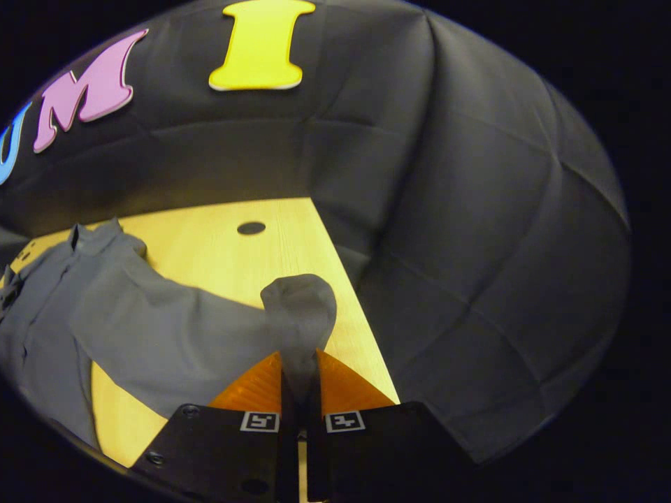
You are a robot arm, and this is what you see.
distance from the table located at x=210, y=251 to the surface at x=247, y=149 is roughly twenty-four centimetres
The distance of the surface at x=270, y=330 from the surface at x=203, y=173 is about thirty-nine centimetres.
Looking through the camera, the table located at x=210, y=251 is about thirty-one centimetres away.
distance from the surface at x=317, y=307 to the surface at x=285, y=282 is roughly five centimetres
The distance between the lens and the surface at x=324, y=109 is thirty-four centimetres.
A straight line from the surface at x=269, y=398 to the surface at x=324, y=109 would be forty-six centimetres long.
